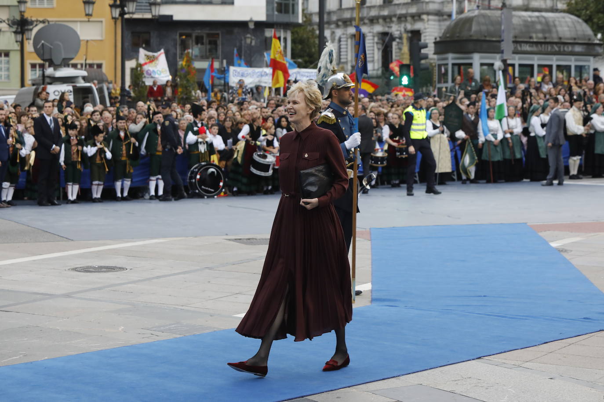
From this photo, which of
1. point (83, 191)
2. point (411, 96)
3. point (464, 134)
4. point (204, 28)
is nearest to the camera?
point (83, 191)

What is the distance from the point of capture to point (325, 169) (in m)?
6.58

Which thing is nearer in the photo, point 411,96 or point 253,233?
point 253,233

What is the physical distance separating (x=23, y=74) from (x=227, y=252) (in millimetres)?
24947

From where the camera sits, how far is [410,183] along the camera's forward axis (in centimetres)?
2012

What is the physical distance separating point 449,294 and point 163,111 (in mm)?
11173

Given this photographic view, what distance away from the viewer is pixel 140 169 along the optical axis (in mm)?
19719

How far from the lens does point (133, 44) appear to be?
213 feet

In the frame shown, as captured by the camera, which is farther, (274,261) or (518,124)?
(518,124)

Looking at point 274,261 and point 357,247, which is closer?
point 274,261

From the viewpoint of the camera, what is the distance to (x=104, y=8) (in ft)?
187

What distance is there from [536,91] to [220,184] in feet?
37.6

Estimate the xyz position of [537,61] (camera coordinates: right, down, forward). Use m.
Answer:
(9.17, -5.44, 38.38)

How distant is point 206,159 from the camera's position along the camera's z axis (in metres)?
20.0

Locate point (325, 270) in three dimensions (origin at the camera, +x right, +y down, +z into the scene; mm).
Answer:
(153, 458, 6516)

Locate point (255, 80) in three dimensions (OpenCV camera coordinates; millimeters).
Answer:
(-1723, -4457, 36250)

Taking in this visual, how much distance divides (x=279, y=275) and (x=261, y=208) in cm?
1149

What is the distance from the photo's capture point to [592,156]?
24.6 metres

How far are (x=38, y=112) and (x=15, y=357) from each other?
16.4 m

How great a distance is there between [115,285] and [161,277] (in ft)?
2.05

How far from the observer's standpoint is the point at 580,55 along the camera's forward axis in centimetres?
3906

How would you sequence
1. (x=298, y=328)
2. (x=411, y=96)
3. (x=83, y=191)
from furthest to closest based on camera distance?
(x=411, y=96), (x=83, y=191), (x=298, y=328)

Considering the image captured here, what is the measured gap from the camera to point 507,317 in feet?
27.3
